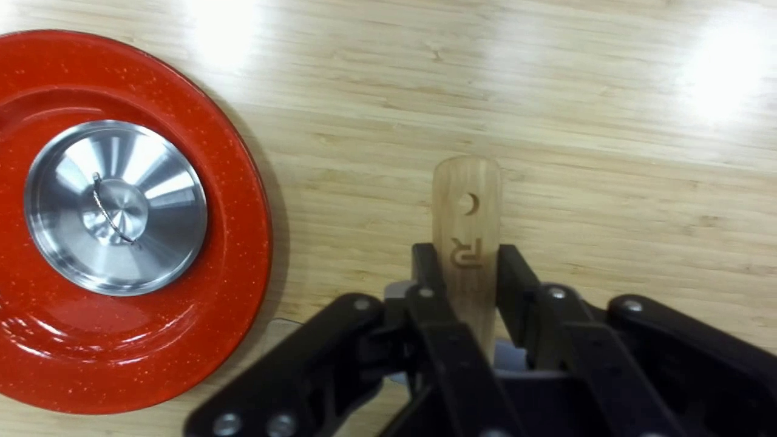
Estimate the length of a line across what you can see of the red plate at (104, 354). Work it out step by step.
Physical span ≈ 23.9 cm
Edges: (135, 48), (135, 408)
Apparent span = 408 - 48 = 360 px
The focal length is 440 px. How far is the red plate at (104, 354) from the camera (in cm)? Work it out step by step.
Distance from the camera = focal length × physical span / apparent span = 440 × 23.9 / 360 = 29.2 cm
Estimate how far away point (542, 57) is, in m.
0.303
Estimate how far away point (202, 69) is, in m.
0.298
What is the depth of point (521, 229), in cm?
32.4
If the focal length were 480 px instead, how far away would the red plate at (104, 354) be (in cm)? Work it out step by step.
Distance from the camera = focal length × physical span / apparent span = 480 × 23.9 / 360 = 31.9 cm
